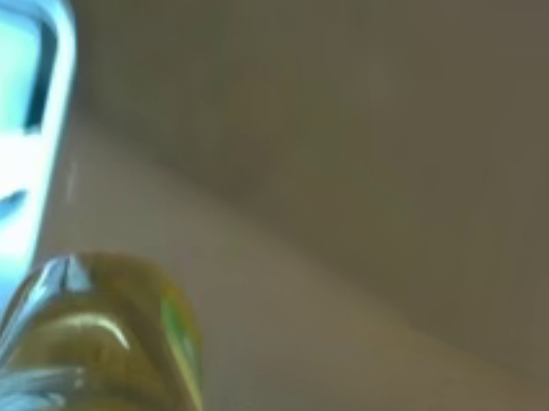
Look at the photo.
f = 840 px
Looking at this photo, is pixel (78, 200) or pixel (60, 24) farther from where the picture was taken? pixel (78, 200)
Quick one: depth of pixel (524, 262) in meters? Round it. 0.41 m
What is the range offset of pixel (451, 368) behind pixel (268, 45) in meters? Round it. 0.11 m
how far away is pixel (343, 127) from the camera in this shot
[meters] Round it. 0.37 m
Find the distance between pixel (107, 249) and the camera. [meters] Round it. 0.38 m
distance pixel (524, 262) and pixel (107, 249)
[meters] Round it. 0.18 m
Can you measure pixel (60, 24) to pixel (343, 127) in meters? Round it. 0.13 m
